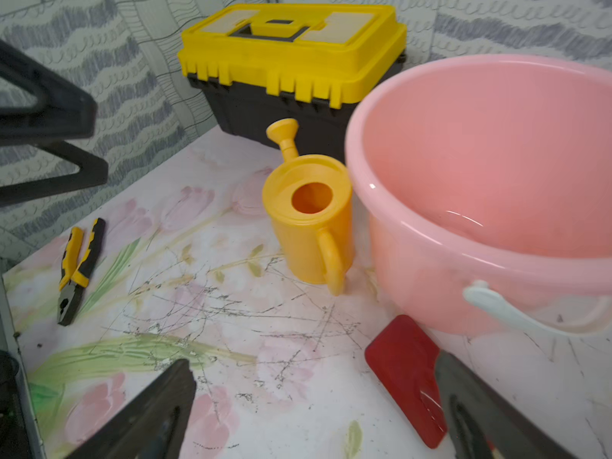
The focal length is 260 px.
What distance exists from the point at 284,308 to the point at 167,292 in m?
0.170

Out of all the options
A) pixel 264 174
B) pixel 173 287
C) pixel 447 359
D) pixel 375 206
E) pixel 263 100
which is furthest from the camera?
pixel 264 174

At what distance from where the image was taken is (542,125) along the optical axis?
0.228 metres

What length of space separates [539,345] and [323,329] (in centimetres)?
21.7

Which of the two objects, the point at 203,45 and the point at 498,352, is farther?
the point at 203,45

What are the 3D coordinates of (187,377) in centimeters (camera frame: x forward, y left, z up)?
(9.5, 4.3, -5.0)

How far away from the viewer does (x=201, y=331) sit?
321 mm

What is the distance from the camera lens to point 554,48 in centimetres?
35.2

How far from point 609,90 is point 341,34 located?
26.5 centimetres

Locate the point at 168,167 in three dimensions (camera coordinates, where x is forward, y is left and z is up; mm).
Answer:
(531, 282, 118)

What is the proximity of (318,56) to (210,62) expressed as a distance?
0.654 ft

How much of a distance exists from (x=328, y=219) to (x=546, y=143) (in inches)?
8.32

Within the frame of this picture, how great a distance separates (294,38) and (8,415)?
0.531 m

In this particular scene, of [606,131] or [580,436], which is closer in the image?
[606,131]

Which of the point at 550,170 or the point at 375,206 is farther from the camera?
the point at 550,170

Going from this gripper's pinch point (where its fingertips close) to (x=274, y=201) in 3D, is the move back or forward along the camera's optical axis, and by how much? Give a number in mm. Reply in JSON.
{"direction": "forward", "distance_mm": 164}

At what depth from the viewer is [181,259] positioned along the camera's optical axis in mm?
390

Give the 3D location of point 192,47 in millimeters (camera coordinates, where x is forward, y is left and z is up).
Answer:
(420, 185, 279)

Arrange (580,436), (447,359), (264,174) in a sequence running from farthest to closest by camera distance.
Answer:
(264,174) > (580,436) > (447,359)

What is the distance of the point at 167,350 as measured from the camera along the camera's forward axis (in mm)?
315

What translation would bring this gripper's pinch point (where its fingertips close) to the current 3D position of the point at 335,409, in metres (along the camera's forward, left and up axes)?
(0.157, -0.026, -0.115)

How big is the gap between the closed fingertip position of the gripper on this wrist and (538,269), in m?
0.113

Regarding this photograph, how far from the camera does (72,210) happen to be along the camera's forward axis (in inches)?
20.20

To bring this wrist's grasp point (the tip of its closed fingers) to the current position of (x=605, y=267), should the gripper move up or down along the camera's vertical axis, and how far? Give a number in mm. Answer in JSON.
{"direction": "up", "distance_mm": 33}

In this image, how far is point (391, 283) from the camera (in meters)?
0.254

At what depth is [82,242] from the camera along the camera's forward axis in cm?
43.8

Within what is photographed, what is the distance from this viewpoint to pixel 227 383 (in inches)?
11.14
